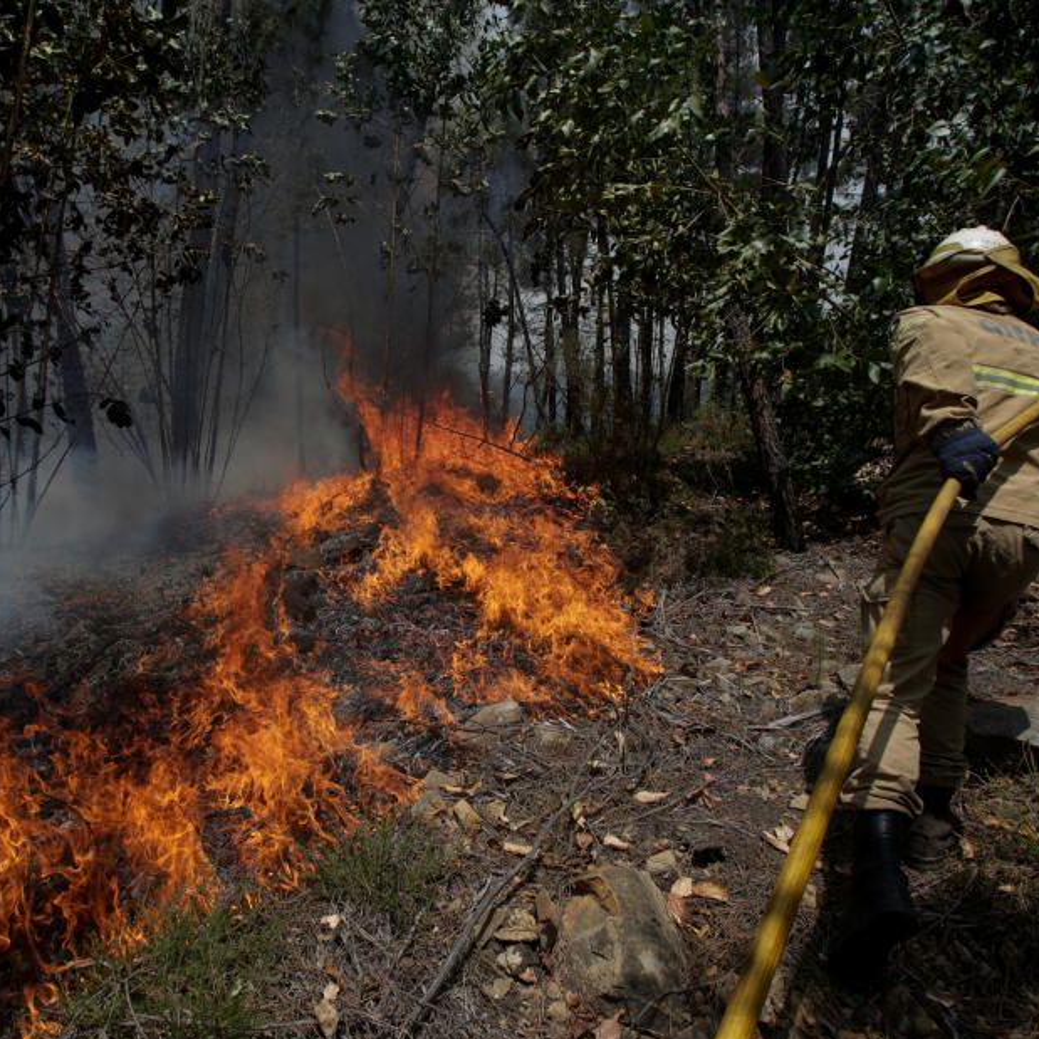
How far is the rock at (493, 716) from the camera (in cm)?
366.6
